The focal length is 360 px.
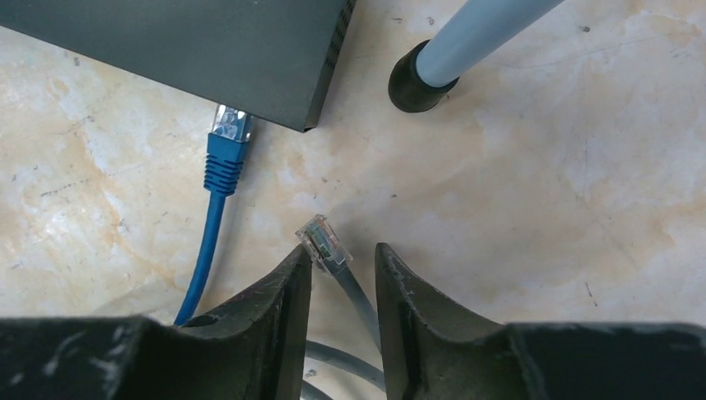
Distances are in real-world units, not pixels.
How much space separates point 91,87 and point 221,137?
2.53 inches

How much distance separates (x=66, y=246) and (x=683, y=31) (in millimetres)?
263

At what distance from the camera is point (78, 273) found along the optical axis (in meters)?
0.165

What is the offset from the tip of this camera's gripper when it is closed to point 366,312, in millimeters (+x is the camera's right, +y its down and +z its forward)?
(10, 28, 9)

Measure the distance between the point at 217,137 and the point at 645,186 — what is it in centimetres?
16.5

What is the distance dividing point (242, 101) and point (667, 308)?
0.189 meters

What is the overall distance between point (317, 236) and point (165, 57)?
0.081 meters

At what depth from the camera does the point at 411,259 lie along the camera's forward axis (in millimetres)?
153

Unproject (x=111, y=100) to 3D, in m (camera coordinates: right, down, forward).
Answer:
(-0.099, -0.042, 0.145)

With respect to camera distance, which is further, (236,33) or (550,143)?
(550,143)

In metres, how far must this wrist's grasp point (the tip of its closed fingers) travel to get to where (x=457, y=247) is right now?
0.047

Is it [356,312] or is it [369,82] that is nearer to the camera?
[369,82]

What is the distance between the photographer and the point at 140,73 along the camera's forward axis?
118 millimetres

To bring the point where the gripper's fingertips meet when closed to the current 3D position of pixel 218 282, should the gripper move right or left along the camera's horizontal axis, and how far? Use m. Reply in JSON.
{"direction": "left", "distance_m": 0.057}

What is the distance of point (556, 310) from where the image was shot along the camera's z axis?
15.4 centimetres

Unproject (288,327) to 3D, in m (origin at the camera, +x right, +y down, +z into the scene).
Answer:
(-0.016, 0.031, 0.088)

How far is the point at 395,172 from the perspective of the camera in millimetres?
145

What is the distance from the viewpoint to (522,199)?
0.471ft

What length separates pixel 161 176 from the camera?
15.2 centimetres

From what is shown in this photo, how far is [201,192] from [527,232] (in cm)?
13.6

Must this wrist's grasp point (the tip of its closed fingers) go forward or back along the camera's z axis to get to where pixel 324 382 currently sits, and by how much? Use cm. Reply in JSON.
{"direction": "forward", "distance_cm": 2.1}

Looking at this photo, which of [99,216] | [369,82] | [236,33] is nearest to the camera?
[236,33]

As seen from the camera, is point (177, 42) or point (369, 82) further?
point (369, 82)

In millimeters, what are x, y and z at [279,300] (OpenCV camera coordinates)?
(-18, 24, 87)

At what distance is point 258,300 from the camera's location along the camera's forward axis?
3.45 inches

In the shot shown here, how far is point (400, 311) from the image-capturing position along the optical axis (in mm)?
83

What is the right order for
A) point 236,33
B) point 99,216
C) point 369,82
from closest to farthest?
point 236,33
point 369,82
point 99,216
